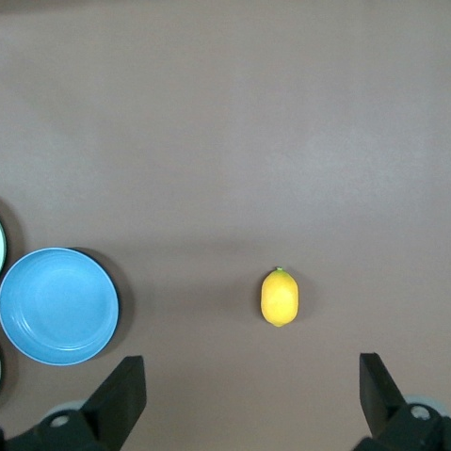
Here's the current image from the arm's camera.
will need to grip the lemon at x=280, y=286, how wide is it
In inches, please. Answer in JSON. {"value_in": 2.2}
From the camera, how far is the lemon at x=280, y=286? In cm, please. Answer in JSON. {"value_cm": 55.7}
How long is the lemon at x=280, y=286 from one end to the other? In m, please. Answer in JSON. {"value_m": 0.090}
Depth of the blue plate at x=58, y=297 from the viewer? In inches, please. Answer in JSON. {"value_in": 23.8}
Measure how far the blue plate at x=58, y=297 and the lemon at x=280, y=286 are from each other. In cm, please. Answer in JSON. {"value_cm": 37.4}
